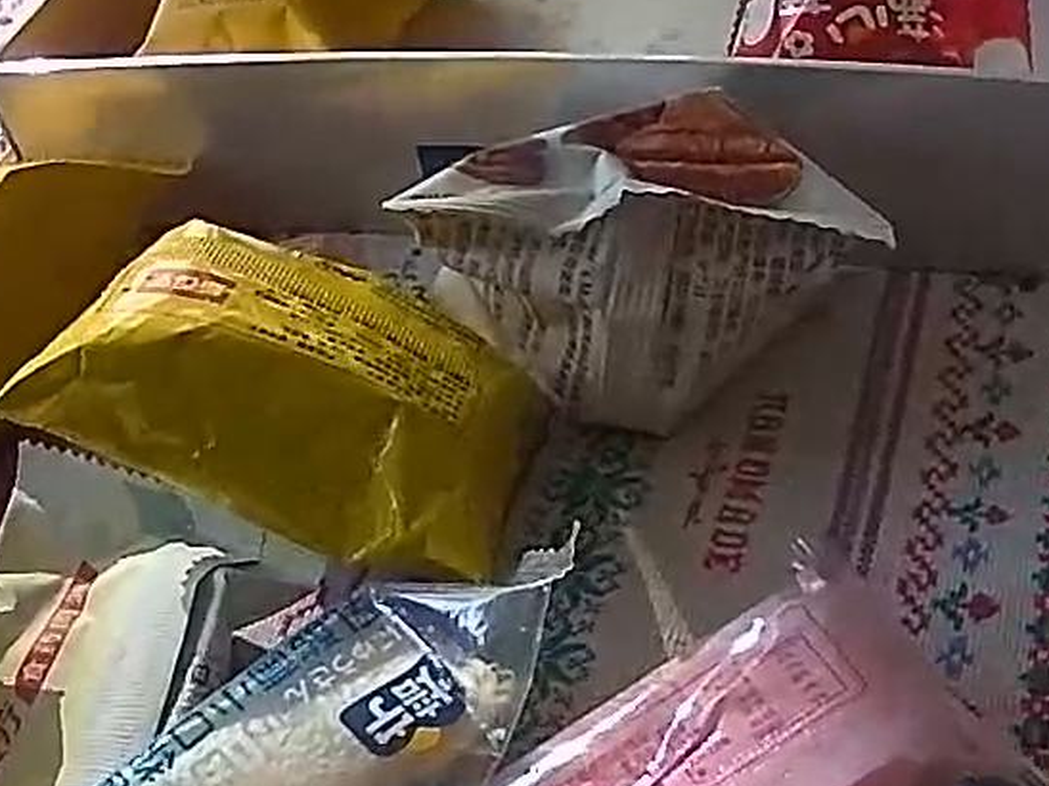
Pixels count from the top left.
Q: To slide the pink snack packet at (799, 729) until it touches the white printed wrapper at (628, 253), which way, right or left, must the pink snack packet at (799, 729) be pushed as seen in the image?
A: Left.
Q: If motion from the pink snack packet at (799, 729)'s position to the white printed wrapper's position continued one more equal step, would it end up to the right or left of the white printed wrapper?
A: Left.
